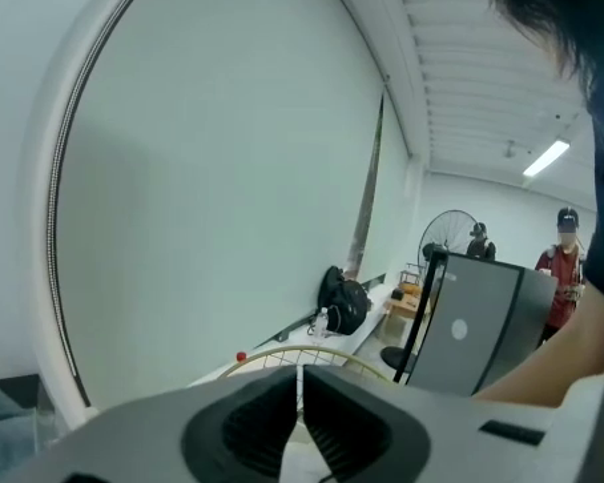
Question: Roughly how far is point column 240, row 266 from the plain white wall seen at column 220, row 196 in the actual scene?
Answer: 0.25 meters.

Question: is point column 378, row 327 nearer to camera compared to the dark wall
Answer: No dark wall in this image.

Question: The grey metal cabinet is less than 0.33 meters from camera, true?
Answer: No.

